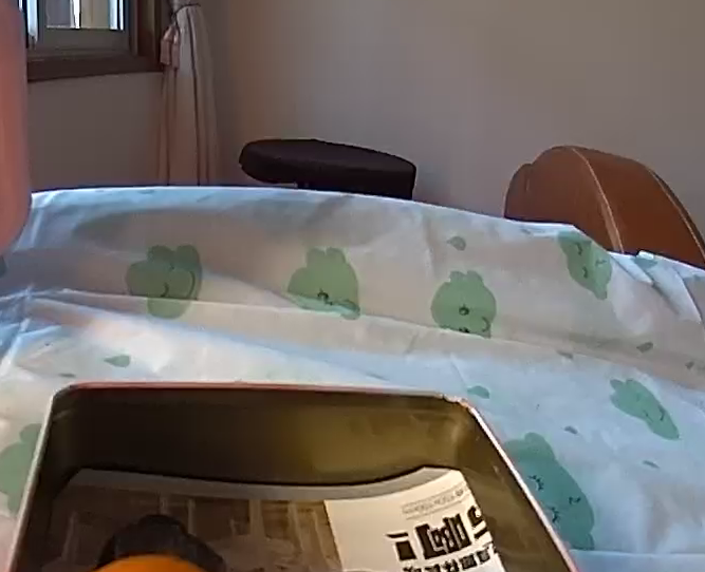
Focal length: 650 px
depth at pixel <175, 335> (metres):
0.32
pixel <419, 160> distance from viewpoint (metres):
2.55
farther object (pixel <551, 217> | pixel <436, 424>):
pixel <551, 217>
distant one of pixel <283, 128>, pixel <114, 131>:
pixel <283, 128>
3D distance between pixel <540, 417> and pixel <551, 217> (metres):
1.53
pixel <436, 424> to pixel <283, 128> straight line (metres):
2.44
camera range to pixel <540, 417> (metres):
0.33
